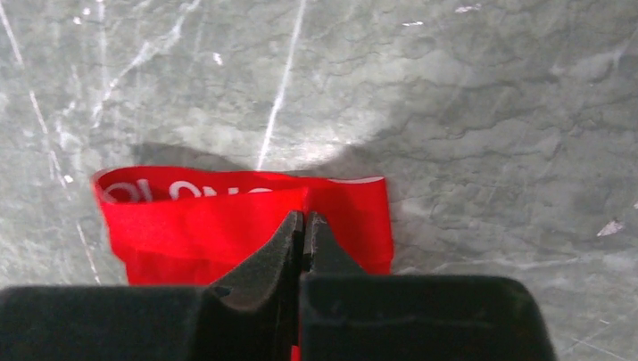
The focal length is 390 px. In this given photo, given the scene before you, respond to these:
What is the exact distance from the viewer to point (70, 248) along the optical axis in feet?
1.055

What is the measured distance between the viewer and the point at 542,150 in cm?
12.3

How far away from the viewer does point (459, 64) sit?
0.407 ft

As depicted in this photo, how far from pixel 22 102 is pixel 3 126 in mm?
46

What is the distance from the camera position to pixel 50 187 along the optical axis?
29.4cm

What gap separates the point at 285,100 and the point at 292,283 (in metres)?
0.098

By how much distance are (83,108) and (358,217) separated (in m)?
0.182

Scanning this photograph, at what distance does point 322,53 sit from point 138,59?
0.103m

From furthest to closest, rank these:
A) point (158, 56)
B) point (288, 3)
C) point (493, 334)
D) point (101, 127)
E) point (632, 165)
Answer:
point (101, 127) → point (158, 56) → point (288, 3) → point (632, 165) → point (493, 334)

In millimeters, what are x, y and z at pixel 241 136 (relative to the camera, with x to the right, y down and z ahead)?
(-36, -20, 181)

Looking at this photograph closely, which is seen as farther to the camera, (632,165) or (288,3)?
(288,3)

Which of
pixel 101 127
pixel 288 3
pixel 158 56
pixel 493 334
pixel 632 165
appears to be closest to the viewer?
pixel 493 334

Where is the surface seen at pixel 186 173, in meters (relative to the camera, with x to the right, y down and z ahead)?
(-0.070, -0.004, 0.205)

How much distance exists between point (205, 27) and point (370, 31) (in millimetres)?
75

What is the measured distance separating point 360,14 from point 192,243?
0.444ft

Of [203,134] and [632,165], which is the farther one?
[203,134]

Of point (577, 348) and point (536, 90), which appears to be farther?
point (577, 348)

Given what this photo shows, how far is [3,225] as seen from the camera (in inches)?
14.69

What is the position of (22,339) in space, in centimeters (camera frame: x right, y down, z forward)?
(-2.4, 1.3, 3.2)

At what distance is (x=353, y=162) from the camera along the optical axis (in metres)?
0.159

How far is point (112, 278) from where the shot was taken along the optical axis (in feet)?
1.010

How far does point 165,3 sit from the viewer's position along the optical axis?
16.9cm

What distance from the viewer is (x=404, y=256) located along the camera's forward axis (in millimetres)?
167
